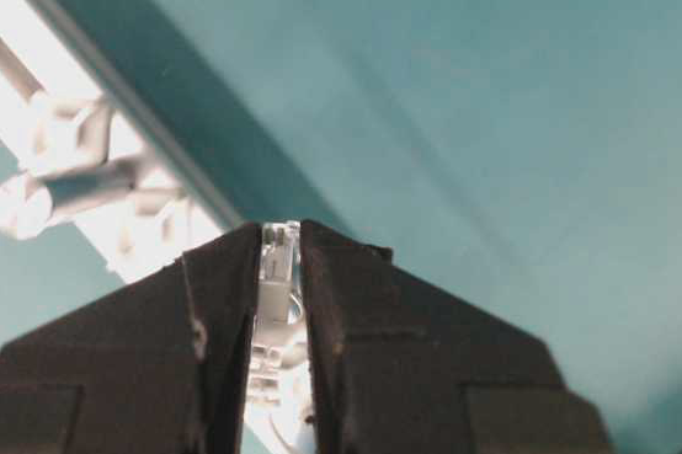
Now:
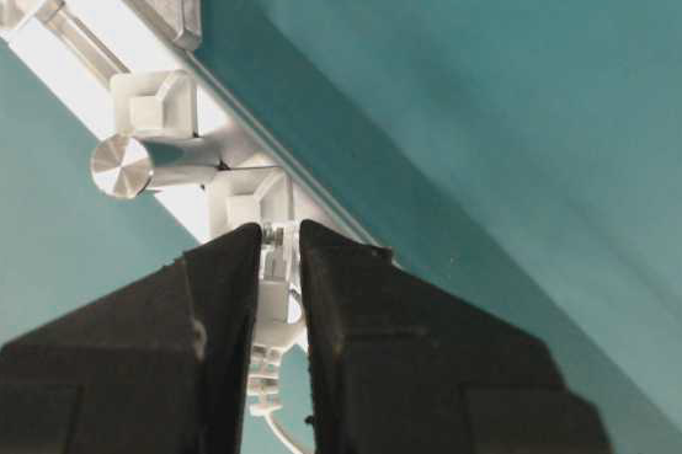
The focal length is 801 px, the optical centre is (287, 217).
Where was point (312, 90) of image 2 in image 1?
out of view
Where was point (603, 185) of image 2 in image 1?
[305, 7]
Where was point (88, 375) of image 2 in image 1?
on the gripper
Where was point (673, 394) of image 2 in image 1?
[352, 206]
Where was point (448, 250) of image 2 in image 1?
[163, 60]
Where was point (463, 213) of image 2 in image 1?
[179, 26]
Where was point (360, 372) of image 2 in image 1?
on the gripper
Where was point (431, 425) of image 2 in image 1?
on the gripper
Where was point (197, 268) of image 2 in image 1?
on the gripper
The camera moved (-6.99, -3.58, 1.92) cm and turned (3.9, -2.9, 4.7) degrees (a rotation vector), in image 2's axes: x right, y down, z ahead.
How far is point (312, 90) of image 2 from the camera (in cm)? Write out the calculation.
Match in image 1: out of view, so can't triangulate
Depth ≈ 21.9 cm
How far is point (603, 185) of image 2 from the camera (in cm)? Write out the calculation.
Match in image 1: (305, 7)
Lens distortion: small
Without the rotation = (305, 7) rotated by (-3.9, 2.9, -4.7) degrees = (330, 62)
Disparity in x = 330 - 603 = -273 px
Pixels from centre = 330 - 287 = 43 px
Depth = (focal length · move right - pixels from centre · move ahead) / disparity = (801 · (-6.99) - 43 · 1.92) / (-273) = (-5598.99 - 82.56) / (-273) = -5681.55 / (-273) = 20.8 cm
